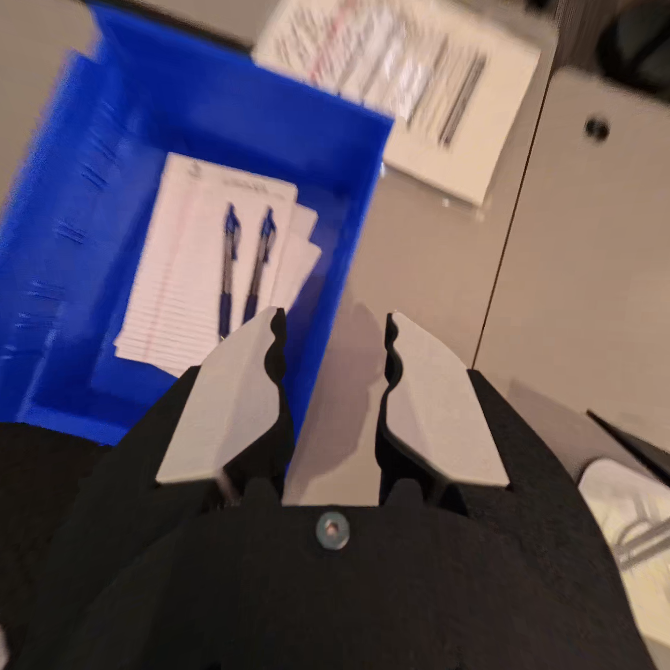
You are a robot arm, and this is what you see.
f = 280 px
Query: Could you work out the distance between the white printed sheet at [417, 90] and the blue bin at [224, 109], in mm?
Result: ~213 mm
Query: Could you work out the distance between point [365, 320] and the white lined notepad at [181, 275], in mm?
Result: ~187 mm
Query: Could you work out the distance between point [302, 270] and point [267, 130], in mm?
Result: ~120 mm
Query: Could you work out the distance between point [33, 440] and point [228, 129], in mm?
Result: ~321 mm
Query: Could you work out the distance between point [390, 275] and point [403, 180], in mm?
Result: ~105 mm
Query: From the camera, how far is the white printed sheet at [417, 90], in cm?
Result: ~30.7 cm
